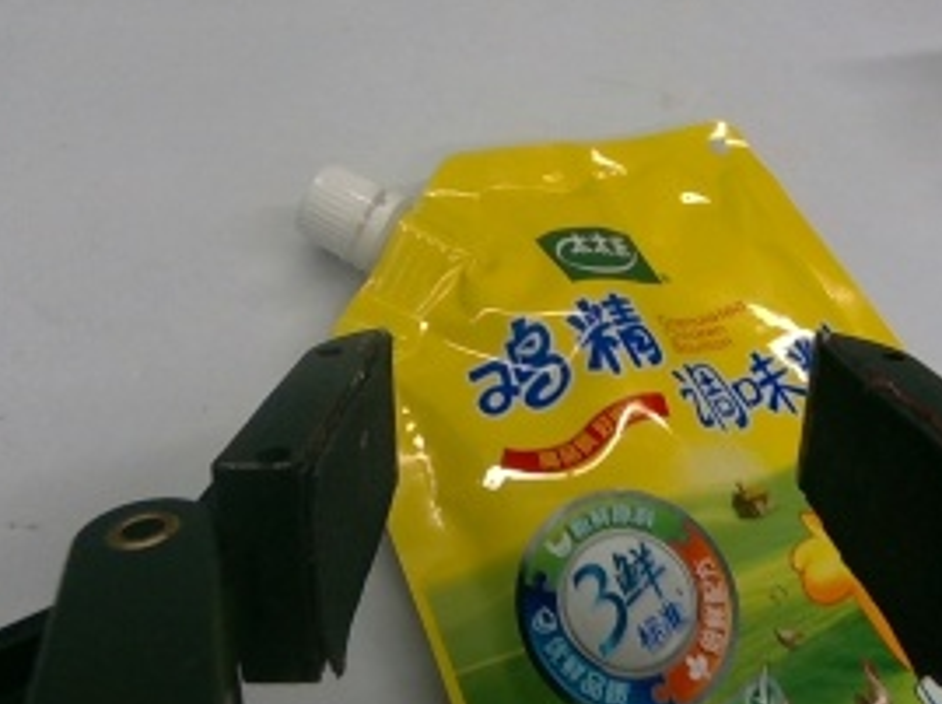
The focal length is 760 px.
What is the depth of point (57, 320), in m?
0.17
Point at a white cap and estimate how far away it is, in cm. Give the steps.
Pixel: (351, 211)
Edge pixels: (306, 194), (387, 235)
Size in pixels = sqrt((387 - 306)^2 + (235 - 194)^2) = 91 px
Real size ≈ 2.2 cm
Depth = focal length * real size / size in pixels = 760 * 2.2 / 91 = 18.4 cm
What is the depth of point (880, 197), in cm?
26.6
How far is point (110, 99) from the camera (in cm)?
20.9
